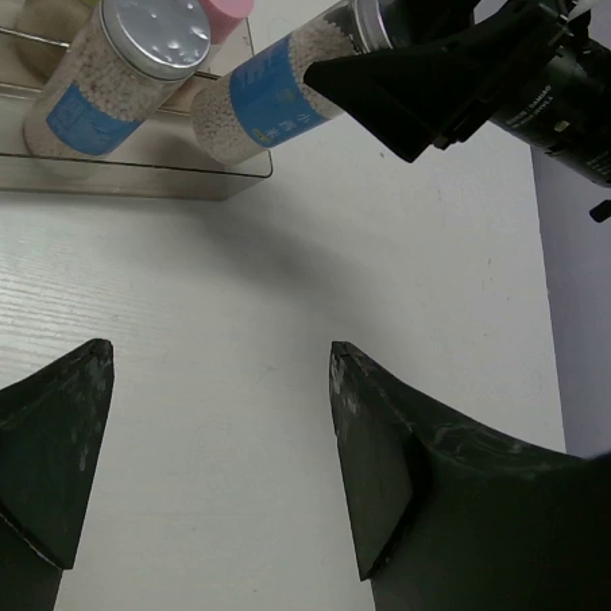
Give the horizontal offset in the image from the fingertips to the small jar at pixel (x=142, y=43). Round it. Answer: left: 4 centimeters
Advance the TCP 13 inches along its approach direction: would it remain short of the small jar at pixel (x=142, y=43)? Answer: nope
